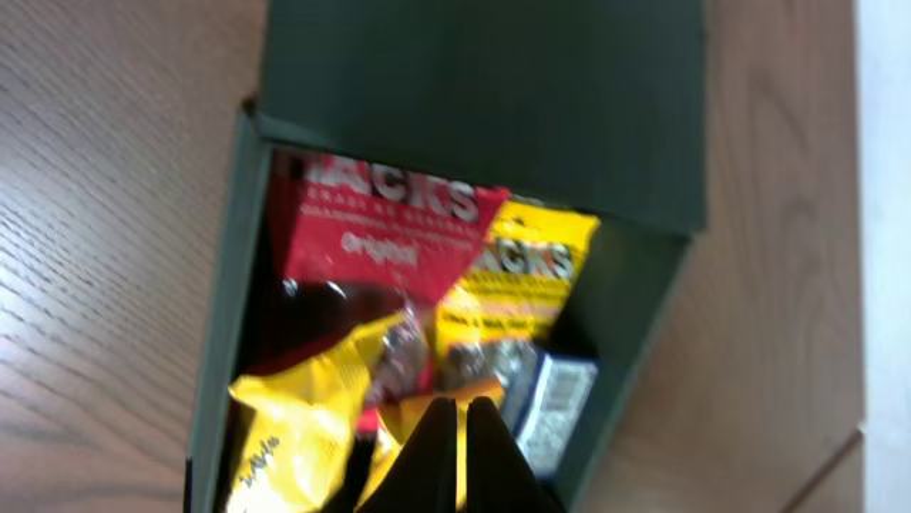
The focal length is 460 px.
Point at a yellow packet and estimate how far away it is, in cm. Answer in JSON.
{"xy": [305, 401], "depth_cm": 15.3}
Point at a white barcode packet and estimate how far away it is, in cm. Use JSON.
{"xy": [551, 384], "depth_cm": 23.6}
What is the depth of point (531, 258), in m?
0.24
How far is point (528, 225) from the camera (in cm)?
23.5
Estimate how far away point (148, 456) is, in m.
0.23
